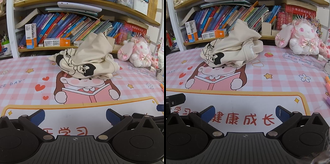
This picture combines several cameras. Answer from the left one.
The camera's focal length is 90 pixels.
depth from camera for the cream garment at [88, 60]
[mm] 322 mm
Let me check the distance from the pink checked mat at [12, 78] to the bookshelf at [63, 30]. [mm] 375 mm
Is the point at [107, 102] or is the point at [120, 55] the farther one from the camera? the point at [120, 55]
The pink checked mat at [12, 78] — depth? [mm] 297 mm
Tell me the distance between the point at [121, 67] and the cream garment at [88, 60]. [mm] 217 mm
